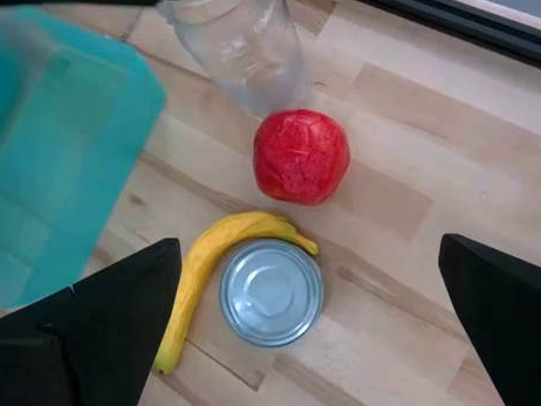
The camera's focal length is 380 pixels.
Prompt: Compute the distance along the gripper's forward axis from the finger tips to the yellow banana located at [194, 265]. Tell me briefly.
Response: Approx. 18.6 centimeters.

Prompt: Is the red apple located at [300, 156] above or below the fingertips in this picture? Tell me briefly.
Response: In the picture, the red apple located at [300, 156] is above the fingertips.

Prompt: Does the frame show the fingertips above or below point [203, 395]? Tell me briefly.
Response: In the frame, the fingertips are above point [203, 395].

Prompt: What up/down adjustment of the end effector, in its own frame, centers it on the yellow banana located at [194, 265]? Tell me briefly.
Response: It's 11.5 centimeters down.

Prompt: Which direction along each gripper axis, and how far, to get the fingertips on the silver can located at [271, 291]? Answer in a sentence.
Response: It's 2.1 centimeters to the left, 13.0 centimeters down and 16.8 centimeters forward.

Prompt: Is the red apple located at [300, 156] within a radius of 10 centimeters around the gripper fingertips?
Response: no

